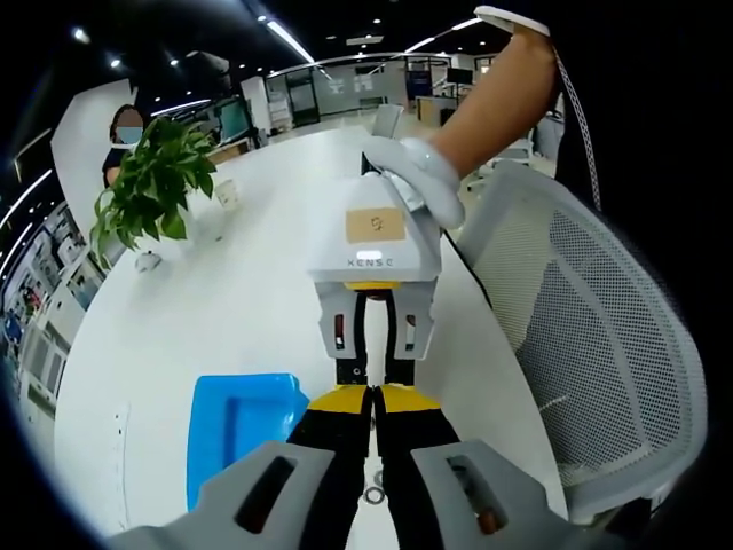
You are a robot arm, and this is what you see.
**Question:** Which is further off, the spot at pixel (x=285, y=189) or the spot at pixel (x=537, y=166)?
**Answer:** the spot at pixel (x=537, y=166)

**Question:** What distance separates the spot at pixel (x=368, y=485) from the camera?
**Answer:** 6.1in

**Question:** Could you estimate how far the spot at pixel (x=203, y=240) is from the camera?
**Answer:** 20.2in

